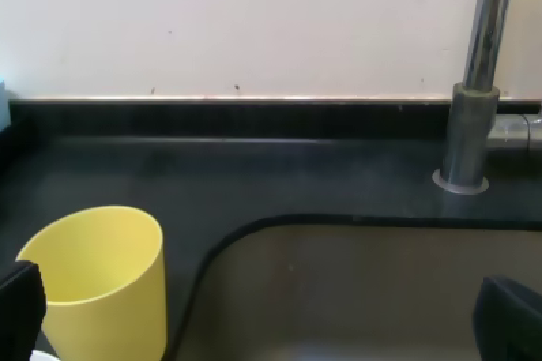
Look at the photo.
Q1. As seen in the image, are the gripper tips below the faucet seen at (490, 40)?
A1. yes

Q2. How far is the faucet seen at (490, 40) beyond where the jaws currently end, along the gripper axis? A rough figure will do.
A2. 27 centimetres

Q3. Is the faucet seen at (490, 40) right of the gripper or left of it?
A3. right

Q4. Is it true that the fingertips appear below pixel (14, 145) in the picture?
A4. yes

